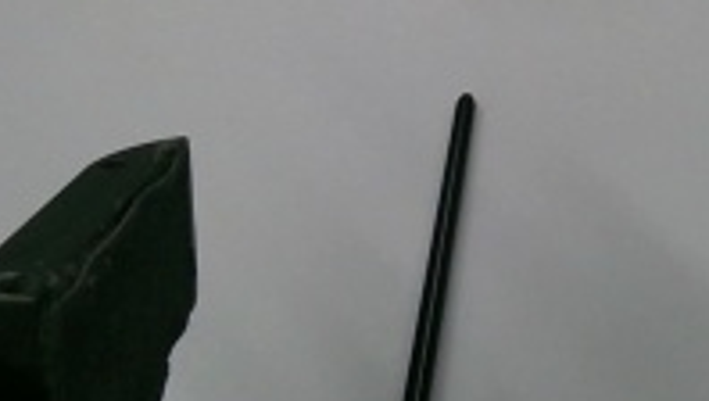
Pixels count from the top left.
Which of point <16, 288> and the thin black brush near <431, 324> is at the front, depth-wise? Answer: point <16, 288>
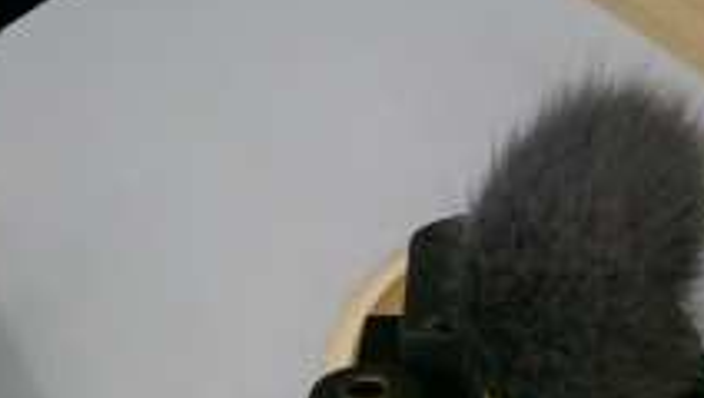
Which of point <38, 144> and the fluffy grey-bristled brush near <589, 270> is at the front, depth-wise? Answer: fluffy grey-bristled brush near <589, 270>
